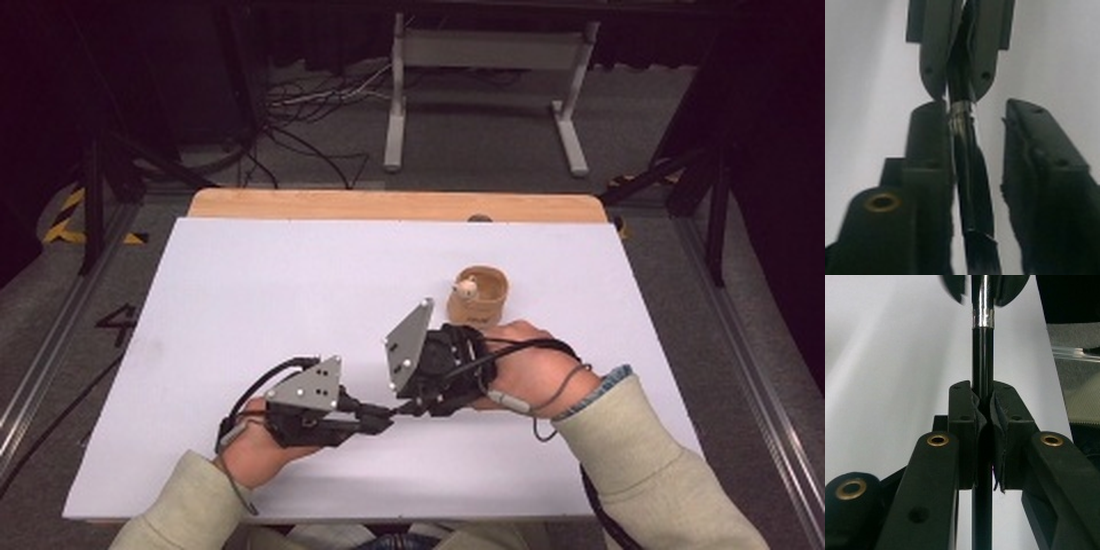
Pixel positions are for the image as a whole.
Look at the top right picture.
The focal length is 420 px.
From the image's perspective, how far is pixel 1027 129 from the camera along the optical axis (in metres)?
0.094

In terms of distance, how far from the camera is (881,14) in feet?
0.777

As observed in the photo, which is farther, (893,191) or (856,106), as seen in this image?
(856,106)

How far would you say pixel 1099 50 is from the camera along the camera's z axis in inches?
10.09

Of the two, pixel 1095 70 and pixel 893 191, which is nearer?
pixel 893 191

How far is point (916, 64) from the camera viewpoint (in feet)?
0.784

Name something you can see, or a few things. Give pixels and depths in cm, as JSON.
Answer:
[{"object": "little makeup brush", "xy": [975, 214], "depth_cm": 9.0}]

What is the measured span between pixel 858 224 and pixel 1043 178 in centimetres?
3.5

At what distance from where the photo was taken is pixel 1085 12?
25.6 centimetres

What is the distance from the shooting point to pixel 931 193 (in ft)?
0.253

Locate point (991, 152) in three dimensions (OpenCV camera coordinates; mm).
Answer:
(16, 9, 245)

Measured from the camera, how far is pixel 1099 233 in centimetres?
6.8

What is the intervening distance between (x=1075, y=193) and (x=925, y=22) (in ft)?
0.233

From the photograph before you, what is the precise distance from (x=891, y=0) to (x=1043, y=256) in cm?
19.4

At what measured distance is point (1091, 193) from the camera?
0.075m

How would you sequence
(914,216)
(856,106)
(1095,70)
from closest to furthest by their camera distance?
(914,216)
(856,106)
(1095,70)

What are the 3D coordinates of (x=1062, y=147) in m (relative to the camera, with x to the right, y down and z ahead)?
(0.020, 0.002, 0.086)

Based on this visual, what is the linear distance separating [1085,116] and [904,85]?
10.9cm
